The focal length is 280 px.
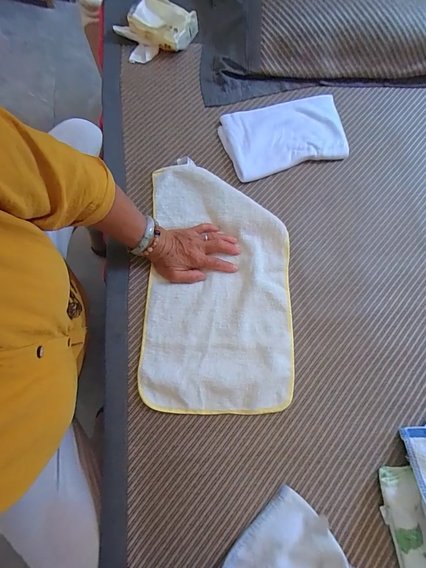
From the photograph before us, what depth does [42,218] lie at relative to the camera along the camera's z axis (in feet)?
1.076

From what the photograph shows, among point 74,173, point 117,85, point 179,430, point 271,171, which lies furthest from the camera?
point 117,85

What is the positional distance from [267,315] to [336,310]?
0.420ft

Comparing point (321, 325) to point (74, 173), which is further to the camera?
point (321, 325)

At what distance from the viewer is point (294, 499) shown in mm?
424

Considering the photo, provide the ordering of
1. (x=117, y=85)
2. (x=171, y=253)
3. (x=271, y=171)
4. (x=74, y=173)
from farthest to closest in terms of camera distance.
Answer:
(x=117, y=85) > (x=271, y=171) > (x=171, y=253) > (x=74, y=173)

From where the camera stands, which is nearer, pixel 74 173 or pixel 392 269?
pixel 74 173

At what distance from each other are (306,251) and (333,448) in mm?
336

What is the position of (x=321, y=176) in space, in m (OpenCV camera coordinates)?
(0.220, -0.219, 0.580)

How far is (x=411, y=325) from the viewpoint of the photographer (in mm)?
517

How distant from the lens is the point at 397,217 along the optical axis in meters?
0.574

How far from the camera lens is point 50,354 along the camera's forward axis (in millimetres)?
333

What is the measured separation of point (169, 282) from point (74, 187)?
0.218 meters

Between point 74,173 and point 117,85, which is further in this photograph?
point 117,85

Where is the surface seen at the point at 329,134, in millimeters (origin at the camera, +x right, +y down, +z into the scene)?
(241, -309, 590)

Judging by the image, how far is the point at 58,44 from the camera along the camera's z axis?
1.243 meters

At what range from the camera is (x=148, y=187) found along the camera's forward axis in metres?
0.557

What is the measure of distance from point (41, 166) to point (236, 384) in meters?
0.396

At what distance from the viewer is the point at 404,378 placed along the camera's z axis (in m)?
0.487

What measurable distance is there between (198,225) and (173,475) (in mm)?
415

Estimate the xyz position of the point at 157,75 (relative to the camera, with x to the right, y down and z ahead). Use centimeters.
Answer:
(-12.4, -46.4, 63.5)

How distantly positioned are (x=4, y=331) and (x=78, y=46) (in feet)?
4.861

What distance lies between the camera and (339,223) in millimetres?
564
